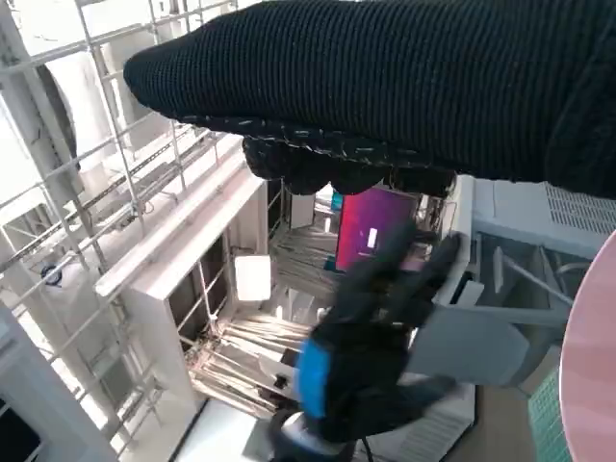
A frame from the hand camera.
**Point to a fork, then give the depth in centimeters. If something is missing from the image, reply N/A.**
N/A

